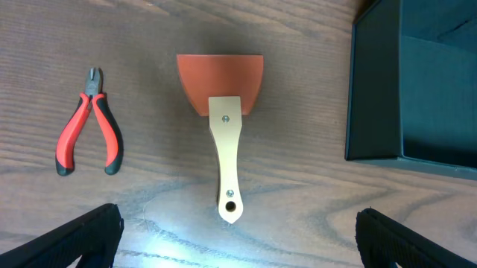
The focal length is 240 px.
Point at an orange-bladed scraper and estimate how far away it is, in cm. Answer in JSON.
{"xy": [220, 77], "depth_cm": 26.3}
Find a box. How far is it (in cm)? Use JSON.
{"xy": [411, 131], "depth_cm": 29.7}
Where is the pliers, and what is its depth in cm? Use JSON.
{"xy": [92, 97], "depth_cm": 24.1}
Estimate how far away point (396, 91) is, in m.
0.218
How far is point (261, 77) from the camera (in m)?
0.272
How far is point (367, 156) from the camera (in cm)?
24.5
